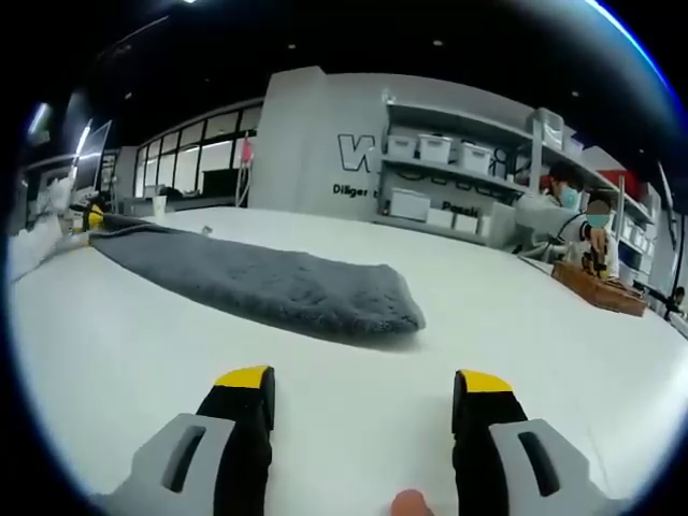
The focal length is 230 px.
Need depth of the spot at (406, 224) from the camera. 2058 millimetres.
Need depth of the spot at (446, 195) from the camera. 2354 millimetres.
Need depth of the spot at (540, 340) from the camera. 179 millimetres.
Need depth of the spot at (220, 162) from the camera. 3434 millimetres.
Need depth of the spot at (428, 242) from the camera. 693 millimetres.
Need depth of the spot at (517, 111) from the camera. 1814 millimetres.
